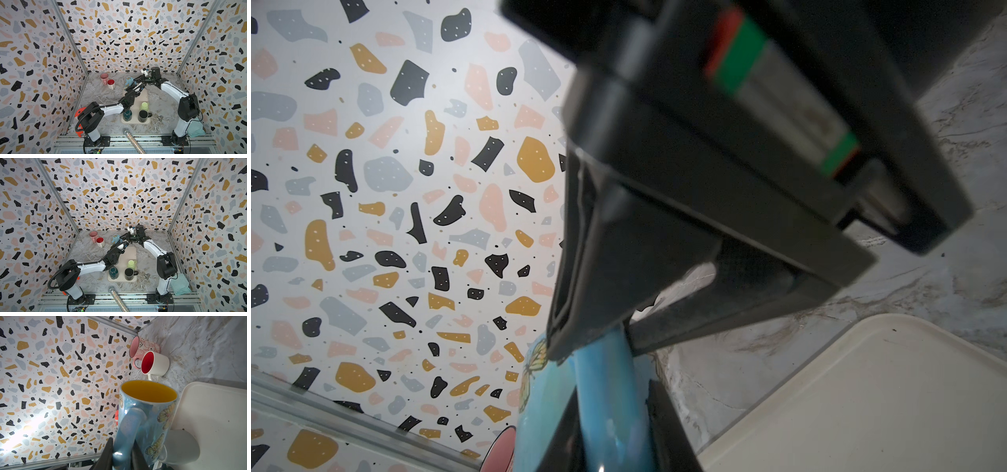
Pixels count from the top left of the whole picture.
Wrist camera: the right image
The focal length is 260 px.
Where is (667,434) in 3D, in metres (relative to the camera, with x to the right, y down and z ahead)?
(0.011, 0.045, 0.068)

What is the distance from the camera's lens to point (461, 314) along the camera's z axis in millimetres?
481

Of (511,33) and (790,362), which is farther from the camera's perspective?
(511,33)

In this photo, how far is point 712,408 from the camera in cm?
31.6

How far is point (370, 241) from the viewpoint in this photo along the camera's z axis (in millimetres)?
416

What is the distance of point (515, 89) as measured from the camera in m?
0.40

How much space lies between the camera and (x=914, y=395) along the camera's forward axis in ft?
0.68

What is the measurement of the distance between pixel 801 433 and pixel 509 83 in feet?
1.75

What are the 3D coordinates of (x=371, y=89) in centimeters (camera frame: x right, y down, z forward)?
(-34.9, -20.2, 36.7)

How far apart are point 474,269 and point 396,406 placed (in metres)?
0.31

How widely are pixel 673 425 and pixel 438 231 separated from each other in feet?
1.59

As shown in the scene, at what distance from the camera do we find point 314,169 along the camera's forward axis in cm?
37.7

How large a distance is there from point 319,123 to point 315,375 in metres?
0.40

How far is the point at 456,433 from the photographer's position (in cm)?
55.4

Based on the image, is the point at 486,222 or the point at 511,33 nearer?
the point at 511,33

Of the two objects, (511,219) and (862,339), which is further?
(511,219)

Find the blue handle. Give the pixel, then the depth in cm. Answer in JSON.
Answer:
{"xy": [609, 388], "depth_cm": 7.7}

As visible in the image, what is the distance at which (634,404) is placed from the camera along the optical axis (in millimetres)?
76
